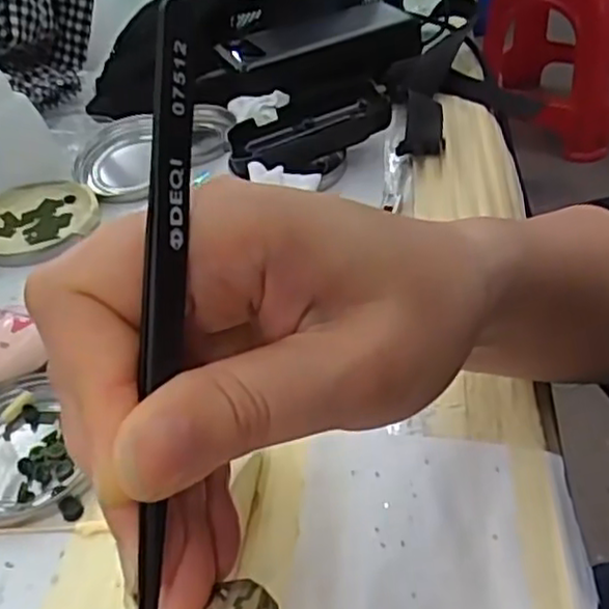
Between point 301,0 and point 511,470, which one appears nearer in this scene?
point 511,470

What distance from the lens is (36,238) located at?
0.46 metres

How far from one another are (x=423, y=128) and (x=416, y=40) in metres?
0.14

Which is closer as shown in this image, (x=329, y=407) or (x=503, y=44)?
(x=329, y=407)

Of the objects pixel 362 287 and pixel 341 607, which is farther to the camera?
pixel 341 607

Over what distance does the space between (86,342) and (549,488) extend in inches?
8.68

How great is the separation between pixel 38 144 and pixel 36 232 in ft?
0.28

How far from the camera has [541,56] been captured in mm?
2153

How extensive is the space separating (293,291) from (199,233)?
0.03 meters

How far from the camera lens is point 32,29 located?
579mm

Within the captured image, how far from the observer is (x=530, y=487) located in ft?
0.96

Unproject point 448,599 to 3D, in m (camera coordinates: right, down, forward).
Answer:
(0.052, 0.106, 0.263)

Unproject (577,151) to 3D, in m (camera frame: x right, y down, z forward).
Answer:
(0.728, -0.407, 1.912)

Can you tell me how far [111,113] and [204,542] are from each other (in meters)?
0.45

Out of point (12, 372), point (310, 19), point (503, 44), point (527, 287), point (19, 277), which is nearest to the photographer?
point (527, 287)

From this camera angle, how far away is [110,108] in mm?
548

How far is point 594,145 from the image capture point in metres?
1.92

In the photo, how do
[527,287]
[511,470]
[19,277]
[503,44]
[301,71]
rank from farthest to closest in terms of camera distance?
[503,44] > [301,71] > [19,277] > [511,470] > [527,287]

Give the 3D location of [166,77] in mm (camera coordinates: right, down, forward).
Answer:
(-26, -42, 136)

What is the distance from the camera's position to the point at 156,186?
0.14m

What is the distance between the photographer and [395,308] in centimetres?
16.1

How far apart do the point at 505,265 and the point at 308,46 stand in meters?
0.39

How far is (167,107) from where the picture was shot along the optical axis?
0.14 m
